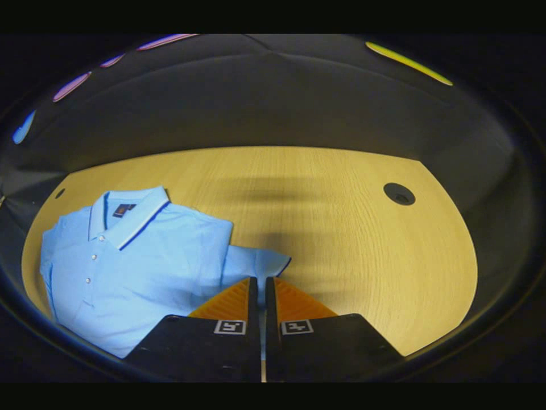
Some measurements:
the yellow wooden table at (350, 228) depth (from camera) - 8 inches.
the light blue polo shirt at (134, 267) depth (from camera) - 5 inches.
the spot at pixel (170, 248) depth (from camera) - 6 inches.
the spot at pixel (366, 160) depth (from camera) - 12 inches.
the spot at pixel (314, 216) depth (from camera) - 8 inches.
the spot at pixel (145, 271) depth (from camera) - 5 inches.
